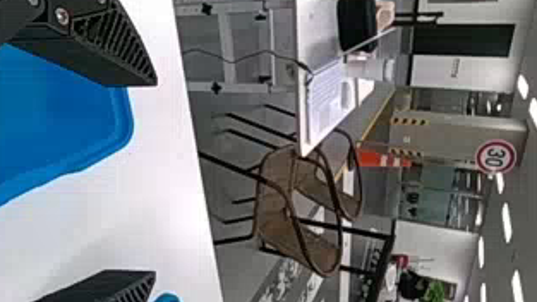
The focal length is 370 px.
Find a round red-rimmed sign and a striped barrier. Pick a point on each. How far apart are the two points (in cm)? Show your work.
Round red-rimmed sign: pixel (494, 157), depth ~ 458.8 cm
Striped barrier: pixel (410, 122), depth ~ 801.7 cm
Offset in the image plane ~ 94.8 cm
Depth offset = 801.7 - 458.8 = 342.9 cm
Distance = sqrt(offset in the image plane**2 + depth offset**2) = sqrt(94.8**2 + 342.9**2) = 355.8 cm
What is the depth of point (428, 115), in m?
8.055
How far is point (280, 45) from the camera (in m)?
2.628
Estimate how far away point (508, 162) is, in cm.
456.5
